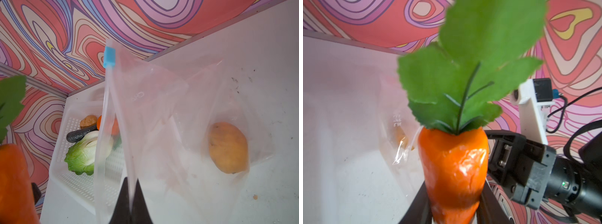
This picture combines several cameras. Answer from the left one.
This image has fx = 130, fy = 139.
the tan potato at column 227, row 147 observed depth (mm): 278
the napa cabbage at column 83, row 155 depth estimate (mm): 359
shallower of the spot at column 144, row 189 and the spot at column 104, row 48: spot at column 144, row 189
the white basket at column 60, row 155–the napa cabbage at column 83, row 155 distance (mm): 168
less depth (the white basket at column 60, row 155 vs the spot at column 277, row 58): spot at column 277, row 58
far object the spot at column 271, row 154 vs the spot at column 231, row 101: spot at column 231, row 101
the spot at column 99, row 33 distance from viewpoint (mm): 414
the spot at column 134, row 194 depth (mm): 72
